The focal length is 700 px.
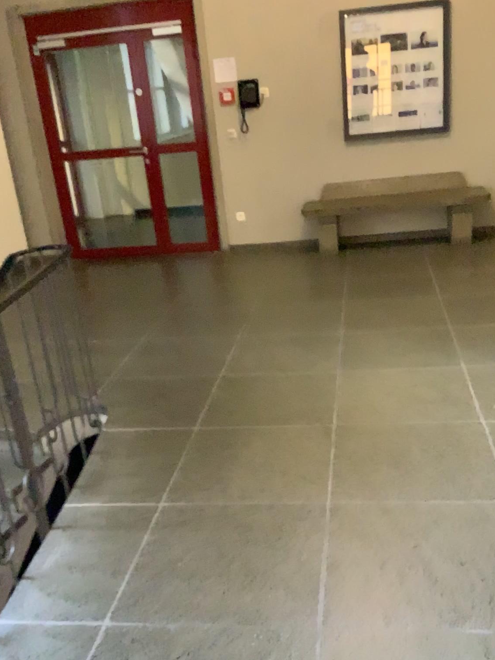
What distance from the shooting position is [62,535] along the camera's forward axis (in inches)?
106

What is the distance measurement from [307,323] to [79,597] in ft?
9.32

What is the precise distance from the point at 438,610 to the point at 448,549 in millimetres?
318

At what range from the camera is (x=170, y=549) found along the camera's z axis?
256cm

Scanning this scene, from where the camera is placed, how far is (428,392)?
3.60m

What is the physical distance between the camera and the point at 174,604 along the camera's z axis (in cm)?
227

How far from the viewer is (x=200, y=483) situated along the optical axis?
2.98m

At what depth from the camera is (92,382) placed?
11.4 feet

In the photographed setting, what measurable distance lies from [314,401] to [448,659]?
5.97 feet

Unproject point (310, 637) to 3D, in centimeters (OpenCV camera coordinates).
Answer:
(19, 92, 207)

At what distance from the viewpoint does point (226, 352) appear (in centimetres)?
448

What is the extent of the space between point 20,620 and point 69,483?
80 centimetres

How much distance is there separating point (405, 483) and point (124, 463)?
127 cm

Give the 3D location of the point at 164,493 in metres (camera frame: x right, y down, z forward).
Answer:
(-0.35, 0.69, 2.94)

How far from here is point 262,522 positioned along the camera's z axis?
105 inches

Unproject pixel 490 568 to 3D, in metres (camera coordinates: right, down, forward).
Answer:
(0.80, 0.79, 2.27)

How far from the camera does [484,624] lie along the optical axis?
2.04m
